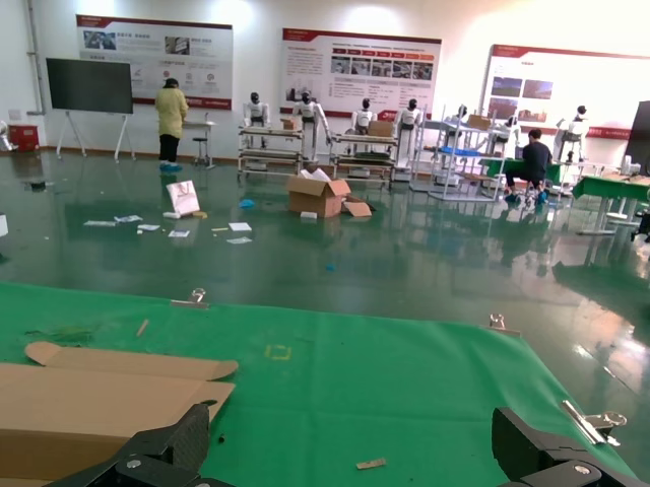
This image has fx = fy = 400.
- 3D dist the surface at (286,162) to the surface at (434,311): 4.621 m
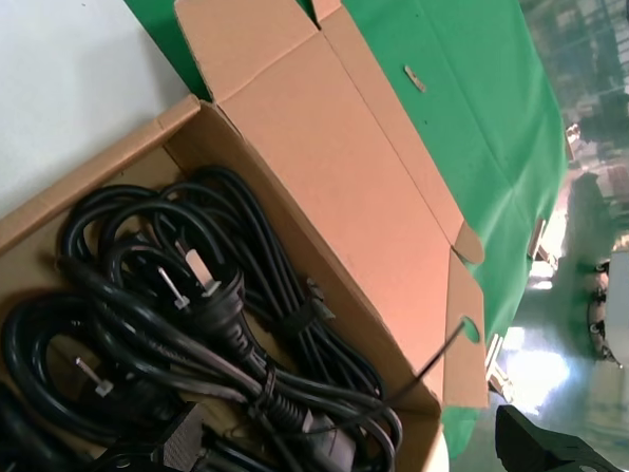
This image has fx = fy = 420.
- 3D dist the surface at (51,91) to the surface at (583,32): 5.014 m
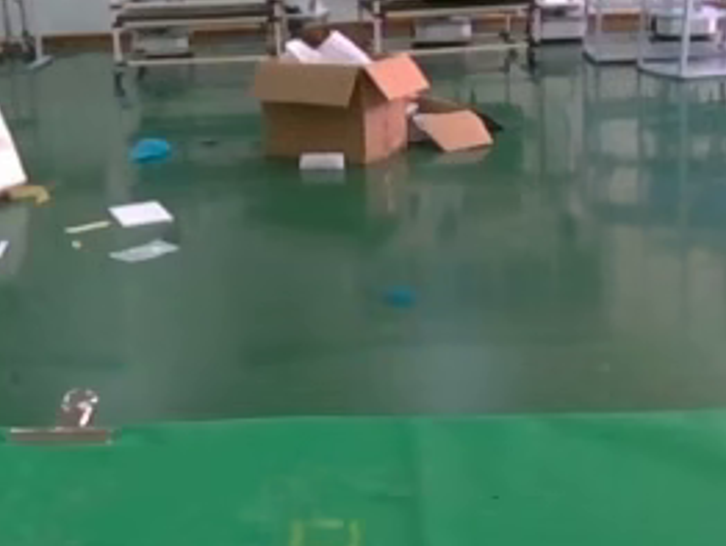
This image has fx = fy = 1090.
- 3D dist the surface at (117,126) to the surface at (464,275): 2.563 m
